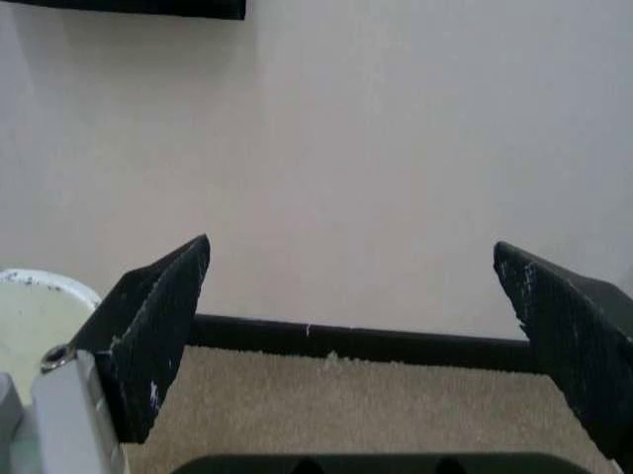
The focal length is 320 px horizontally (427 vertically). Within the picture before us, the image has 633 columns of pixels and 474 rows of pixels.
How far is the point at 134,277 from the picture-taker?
0.088 m

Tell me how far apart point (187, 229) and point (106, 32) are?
223mm

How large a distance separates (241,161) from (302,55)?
139 mm

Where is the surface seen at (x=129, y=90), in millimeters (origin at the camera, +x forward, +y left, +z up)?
(429, 249, 154)

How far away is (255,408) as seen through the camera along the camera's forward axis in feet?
1.656

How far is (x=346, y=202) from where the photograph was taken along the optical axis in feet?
1.561

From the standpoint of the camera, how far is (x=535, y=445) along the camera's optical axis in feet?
1.558

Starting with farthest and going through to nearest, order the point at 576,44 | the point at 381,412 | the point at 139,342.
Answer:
the point at 381,412 → the point at 576,44 → the point at 139,342

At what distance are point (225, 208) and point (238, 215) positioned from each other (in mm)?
22

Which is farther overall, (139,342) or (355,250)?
(355,250)

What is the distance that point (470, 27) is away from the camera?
15.24 inches

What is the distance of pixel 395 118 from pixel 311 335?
0.301 metres

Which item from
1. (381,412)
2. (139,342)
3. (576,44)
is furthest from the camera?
(381,412)

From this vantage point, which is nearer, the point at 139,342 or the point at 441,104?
the point at 139,342

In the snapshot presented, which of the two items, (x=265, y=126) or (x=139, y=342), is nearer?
(x=139, y=342)

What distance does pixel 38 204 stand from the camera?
49.5 cm

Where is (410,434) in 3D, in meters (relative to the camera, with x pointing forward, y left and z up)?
(0.481, -0.151, -0.222)

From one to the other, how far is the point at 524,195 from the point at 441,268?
0.142m

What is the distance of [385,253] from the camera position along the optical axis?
504 millimetres

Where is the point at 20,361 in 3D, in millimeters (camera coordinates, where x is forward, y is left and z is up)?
(266, 247, -77)

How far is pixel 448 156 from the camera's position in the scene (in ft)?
1.461

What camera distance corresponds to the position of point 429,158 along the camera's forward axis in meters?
0.447

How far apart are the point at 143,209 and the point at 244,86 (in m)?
0.220
